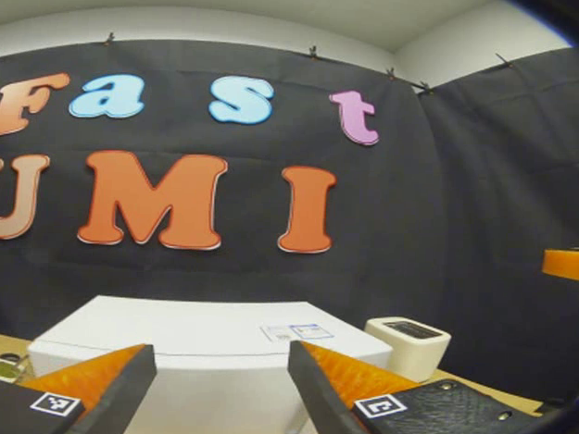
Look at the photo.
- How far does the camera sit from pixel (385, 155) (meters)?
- 0.853m
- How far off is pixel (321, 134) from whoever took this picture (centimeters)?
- 81.6cm
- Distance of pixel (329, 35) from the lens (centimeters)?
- 117.4cm
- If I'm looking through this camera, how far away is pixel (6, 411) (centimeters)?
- 4.1cm
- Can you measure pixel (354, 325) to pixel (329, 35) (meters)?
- 1.368m
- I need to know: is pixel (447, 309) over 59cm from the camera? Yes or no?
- yes
